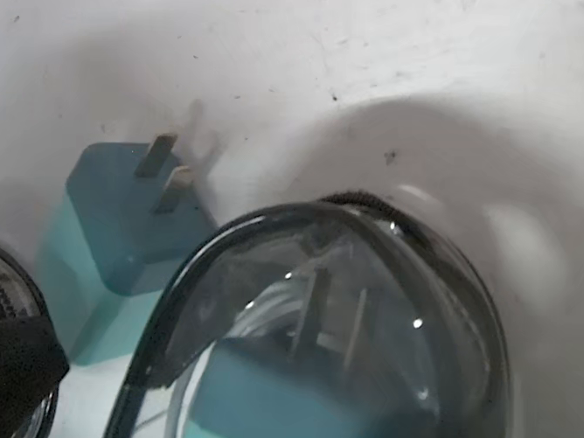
For this image, is the camera closer to the spot at (43, 106) or not, when compared with the spot at (234, 89)? Reply YES or NO.
NO
Camera distance of the spot at (226, 131), in cm? Digits only.
18.0
Depth difference? the spot at (18, 41) vs. the spot at (570, 211). I need it in cm. Digits only.
17.5
Ranking the spot at (484, 205) and the spot at (219, 179) by distance from the camera, which comes out farther?
spot at (219, 179)
How far is the spot at (234, 89) located from the spot at (43, 106), in cm? Digits only.
11.8
